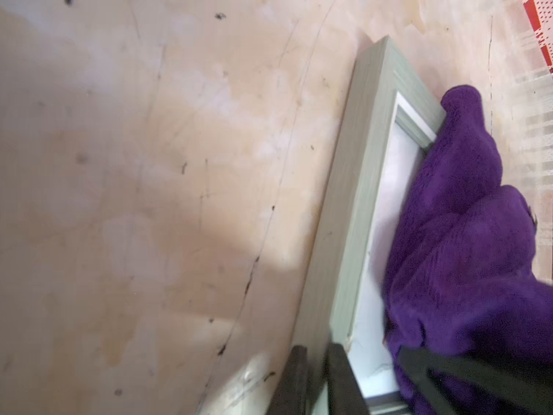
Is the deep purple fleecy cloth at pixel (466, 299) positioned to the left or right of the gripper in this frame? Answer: right
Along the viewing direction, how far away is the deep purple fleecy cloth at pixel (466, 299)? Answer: 0.109 metres
